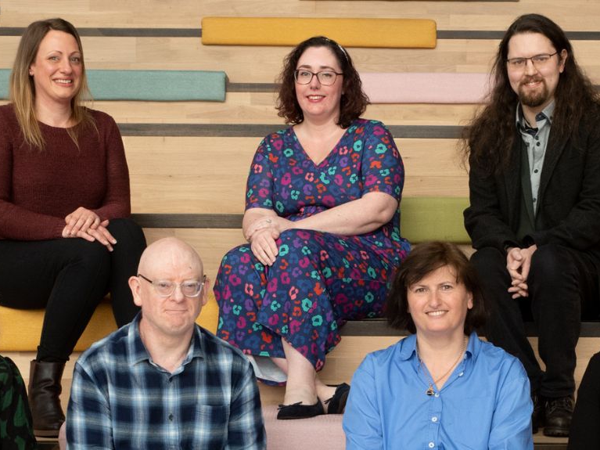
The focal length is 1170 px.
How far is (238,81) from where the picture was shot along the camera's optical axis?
429cm

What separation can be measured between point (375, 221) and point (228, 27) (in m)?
1.73

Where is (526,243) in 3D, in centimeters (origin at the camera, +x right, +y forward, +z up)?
(53, 274, -4)

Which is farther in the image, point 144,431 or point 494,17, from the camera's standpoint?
point 494,17

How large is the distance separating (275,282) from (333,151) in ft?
1.65

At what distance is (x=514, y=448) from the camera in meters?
2.15

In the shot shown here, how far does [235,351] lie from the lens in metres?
2.18

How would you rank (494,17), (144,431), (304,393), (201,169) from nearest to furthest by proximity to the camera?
(144,431) → (304,393) → (201,169) → (494,17)

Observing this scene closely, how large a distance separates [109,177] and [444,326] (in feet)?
3.62

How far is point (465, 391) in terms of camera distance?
2186mm

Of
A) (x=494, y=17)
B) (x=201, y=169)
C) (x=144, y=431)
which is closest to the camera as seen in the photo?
(x=144, y=431)

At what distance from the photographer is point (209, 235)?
3.17 m

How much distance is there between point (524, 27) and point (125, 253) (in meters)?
1.08

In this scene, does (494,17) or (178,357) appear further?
(494,17)

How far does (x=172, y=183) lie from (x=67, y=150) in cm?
58

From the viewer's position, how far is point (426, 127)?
3515 millimetres

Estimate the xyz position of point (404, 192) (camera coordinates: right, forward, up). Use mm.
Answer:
(312, 3487, 95)

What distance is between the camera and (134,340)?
6.94ft

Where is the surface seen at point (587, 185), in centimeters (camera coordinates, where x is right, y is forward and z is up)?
(68, 276, 9)

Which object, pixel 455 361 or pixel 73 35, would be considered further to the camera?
pixel 73 35

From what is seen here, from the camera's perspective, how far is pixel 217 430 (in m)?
2.15

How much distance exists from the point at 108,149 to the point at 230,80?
4.64ft

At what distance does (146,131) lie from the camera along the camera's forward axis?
3432 mm
